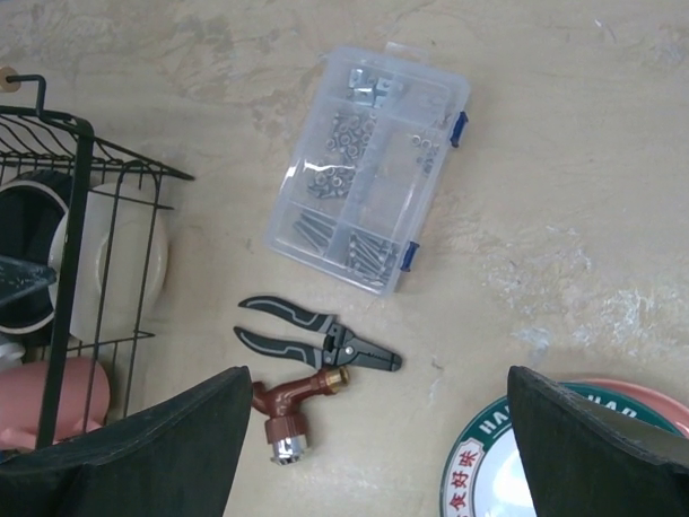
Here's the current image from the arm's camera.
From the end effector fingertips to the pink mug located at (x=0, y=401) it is 17.6 inches.
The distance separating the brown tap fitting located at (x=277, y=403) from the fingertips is 13.6 inches.
